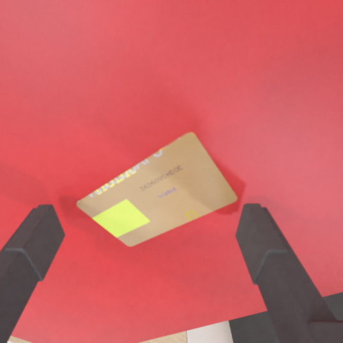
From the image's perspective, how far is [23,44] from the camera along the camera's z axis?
0.07 meters

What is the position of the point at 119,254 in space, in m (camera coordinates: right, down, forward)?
(-0.041, 0.066, 0.156)

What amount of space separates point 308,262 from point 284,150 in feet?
0.36

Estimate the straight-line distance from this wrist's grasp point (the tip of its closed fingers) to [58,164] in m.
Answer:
0.06

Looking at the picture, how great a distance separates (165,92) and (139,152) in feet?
0.11

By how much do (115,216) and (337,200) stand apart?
0.13 metres

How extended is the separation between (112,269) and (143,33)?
6.66 inches

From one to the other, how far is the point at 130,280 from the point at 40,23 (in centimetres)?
18.6

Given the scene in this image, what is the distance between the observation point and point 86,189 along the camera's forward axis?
0.12 metres

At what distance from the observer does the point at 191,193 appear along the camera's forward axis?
0.12 m

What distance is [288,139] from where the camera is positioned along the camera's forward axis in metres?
0.10

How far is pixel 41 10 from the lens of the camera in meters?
0.07

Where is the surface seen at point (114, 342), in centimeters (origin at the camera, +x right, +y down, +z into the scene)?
(-8.1, 23.7, 27.3)

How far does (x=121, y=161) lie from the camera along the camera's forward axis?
10.7 centimetres

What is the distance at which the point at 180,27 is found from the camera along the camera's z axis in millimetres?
75

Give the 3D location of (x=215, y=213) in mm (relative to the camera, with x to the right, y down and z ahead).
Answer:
(27, 27, 131)

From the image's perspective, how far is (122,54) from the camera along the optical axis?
3.10 inches

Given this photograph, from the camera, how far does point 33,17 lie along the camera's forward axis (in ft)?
0.23
